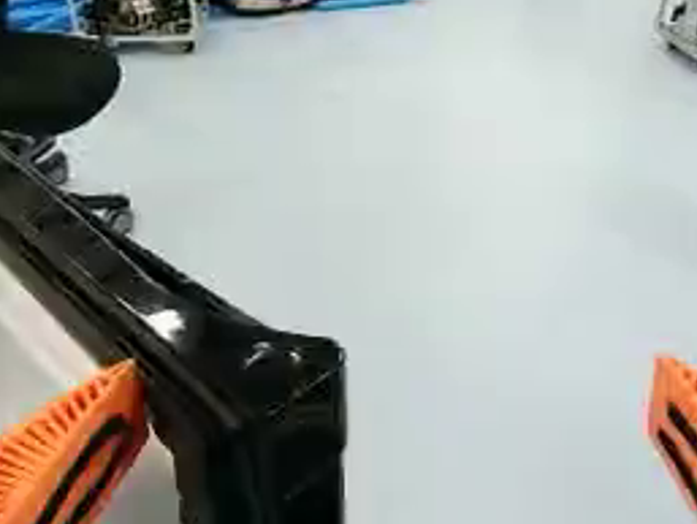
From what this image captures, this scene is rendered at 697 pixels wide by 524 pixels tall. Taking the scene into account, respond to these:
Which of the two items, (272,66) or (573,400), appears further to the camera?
(272,66)

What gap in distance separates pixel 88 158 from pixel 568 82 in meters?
1.917

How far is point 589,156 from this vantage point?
6.951 ft

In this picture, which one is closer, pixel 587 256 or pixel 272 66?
pixel 587 256

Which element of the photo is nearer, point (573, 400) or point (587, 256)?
point (573, 400)

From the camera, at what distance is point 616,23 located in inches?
137.98

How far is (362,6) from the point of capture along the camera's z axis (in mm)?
3765

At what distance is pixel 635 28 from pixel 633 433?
296.6 cm

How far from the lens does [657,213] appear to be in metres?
1.801

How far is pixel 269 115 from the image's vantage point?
2410 mm

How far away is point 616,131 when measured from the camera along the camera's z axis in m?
2.266

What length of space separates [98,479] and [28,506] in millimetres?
33

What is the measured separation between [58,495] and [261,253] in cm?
151.2

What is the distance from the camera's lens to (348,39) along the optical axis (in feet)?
10.600

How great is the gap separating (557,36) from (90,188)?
2470 millimetres

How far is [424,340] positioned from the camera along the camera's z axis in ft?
4.507

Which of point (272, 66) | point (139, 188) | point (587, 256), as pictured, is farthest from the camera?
point (272, 66)

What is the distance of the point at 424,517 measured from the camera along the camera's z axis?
102.8 cm

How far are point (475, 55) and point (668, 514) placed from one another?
7.964 ft

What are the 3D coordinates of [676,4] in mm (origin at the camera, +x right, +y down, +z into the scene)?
(1577, -1239, 2945)

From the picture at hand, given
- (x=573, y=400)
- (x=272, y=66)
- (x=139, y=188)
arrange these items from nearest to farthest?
(x=573, y=400)
(x=139, y=188)
(x=272, y=66)

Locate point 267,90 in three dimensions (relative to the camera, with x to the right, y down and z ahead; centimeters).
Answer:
(-32.7, -69.4, 262.8)

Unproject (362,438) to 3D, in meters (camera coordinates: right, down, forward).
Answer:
(0.026, 0.312, 1.163)
